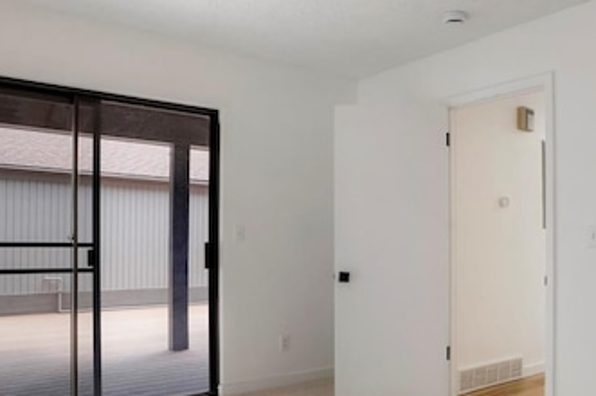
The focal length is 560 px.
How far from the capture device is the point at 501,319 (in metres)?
4.34

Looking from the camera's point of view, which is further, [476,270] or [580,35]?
[476,270]

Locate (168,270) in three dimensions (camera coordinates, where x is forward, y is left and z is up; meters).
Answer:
(5.03, 1.12, -0.65)

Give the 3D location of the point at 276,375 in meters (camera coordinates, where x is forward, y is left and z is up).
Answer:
(4.30, 0.16, -1.38)

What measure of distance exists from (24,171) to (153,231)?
135cm

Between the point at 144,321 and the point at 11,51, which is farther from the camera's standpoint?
the point at 144,321

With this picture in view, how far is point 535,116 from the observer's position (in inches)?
186

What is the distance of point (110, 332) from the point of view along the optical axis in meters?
5.78

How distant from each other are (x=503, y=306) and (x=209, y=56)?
296 centimetres

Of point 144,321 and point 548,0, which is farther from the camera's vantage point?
point 144,321

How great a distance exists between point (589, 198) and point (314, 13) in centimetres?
197

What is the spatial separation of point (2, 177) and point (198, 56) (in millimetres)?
1518

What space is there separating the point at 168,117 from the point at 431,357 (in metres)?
2.67

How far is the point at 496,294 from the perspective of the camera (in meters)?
4.32

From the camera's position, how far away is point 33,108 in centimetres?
372

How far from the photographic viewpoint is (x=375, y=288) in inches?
155

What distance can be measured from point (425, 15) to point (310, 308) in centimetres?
236

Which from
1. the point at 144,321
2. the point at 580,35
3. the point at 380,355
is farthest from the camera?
the point at 144,321

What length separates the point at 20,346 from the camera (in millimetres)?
4016

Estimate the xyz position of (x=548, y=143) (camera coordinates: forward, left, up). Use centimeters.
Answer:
(331, -151, 33)

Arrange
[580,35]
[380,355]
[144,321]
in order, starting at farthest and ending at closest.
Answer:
1. [144,321]
2. [380,355]
3. [580,35]

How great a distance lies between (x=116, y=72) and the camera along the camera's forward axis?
12.8 ft

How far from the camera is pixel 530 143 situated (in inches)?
184
